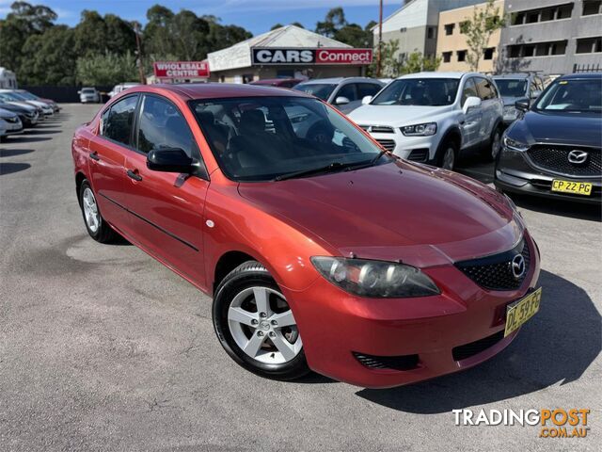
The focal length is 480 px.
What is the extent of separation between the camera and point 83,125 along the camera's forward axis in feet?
17.5

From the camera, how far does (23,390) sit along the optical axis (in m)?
2.71

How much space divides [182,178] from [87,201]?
97.6 inches

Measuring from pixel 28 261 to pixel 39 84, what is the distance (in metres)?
84.3

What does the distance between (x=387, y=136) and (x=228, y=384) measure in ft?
17.6

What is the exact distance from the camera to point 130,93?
14.1 feet

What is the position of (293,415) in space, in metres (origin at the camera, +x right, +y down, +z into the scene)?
(-0.04, 0.99, 2.51)

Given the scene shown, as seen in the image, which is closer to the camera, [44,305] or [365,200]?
[365,200]

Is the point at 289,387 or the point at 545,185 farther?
the point at 545,185

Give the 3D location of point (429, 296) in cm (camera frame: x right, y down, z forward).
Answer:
(60, 33, 225)

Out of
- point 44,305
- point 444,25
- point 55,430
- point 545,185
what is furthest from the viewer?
point 444,25

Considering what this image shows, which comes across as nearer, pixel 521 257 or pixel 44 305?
pixel 521 257

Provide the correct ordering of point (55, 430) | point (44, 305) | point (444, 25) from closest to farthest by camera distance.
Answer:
1. point (55, 430)
2. point (44, 305)
3. point (444, 25)

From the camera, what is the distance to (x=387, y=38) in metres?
59.9

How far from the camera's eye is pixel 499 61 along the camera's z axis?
46781mm

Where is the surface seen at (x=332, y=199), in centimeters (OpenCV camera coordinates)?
(18, -16, 277)

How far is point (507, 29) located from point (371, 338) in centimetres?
5108

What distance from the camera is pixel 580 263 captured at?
450cm

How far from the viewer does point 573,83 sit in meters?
7.09

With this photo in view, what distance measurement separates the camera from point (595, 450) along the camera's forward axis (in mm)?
2268

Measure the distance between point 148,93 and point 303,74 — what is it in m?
32.3

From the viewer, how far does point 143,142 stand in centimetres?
384

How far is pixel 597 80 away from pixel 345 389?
258 inches
